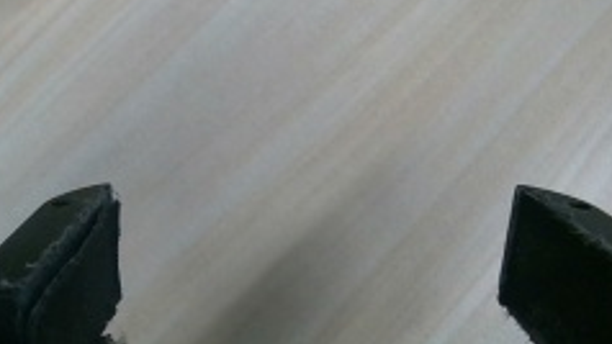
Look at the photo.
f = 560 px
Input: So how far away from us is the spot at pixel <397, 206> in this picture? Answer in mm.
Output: ~154 millimetres
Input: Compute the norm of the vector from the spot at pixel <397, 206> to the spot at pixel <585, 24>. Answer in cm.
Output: ~7.9 centimetres
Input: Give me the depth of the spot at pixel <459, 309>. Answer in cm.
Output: ~15.0 centimetres
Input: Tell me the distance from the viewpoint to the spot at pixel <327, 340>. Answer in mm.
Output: ~145 millimetres
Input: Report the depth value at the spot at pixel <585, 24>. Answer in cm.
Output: ~17.0 centimetres
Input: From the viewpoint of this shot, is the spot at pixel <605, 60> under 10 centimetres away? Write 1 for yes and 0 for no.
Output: 0
